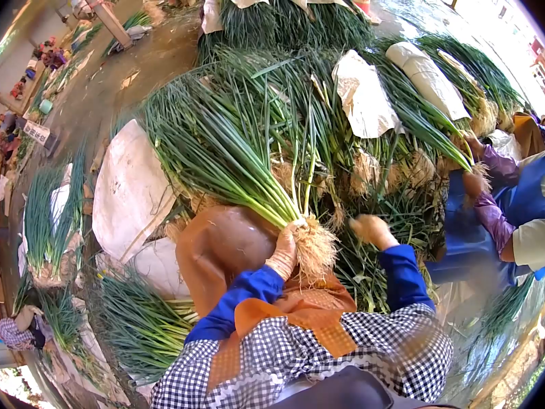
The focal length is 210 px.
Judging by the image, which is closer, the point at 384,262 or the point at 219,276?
the point at 384,262

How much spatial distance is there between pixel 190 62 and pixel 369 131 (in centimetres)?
131.5

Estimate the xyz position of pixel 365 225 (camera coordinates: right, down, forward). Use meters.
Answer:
(0.262, 0.059, 0.544)

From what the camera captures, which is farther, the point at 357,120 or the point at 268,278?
the point at 357,120

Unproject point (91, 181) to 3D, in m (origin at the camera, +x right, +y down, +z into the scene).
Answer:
(-1.283, -0.174, 1.067)

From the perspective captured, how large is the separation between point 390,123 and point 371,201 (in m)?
0.335

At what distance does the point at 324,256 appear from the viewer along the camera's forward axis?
1.591ft

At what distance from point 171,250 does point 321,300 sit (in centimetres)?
66.6

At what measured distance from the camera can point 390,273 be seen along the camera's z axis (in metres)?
0.434

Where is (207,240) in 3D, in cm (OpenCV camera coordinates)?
(-17.1, 9.5, 52.8)

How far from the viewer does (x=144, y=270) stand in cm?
87.0

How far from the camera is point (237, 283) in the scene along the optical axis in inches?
17.80

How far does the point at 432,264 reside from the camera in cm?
69.7

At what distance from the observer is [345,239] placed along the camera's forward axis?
2.503 ft

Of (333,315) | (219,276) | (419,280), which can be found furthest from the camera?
(219,276)

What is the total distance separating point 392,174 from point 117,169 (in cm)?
123.0

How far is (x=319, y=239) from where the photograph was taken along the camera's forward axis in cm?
49.3

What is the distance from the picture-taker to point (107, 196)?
0.813 metres

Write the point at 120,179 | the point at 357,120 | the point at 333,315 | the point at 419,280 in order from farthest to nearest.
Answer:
the point at 120,179 > the point at 357,120 > the point at 419,280 > the point at 333,315

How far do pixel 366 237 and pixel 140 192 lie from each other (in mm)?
862

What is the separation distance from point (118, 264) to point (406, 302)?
126.0 centimetres

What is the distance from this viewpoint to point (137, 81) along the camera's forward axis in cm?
127.3

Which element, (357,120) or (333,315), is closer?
(333,315)
